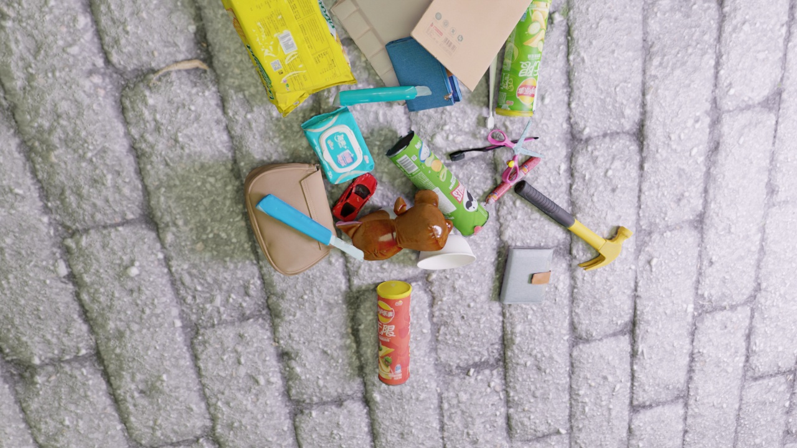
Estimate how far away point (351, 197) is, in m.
1.081
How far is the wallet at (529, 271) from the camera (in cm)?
123.7
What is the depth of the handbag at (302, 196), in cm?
105.0
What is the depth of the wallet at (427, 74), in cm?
99.9
